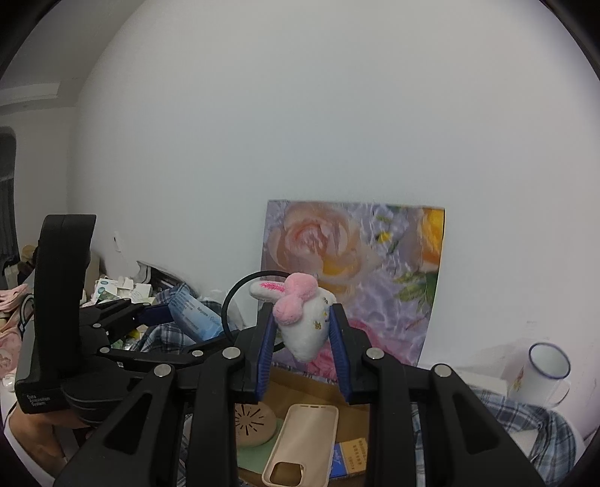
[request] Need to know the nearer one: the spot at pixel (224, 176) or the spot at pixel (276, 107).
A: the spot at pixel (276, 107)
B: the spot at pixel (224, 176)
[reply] A
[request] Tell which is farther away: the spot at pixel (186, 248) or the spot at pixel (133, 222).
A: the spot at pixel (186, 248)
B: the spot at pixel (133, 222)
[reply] B
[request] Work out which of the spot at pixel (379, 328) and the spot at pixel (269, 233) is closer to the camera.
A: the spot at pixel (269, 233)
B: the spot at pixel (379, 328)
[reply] B
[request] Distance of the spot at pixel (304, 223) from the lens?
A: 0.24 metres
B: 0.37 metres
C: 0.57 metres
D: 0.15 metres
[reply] B
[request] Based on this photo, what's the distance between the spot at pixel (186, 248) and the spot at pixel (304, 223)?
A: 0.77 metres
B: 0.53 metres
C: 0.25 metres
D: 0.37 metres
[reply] D
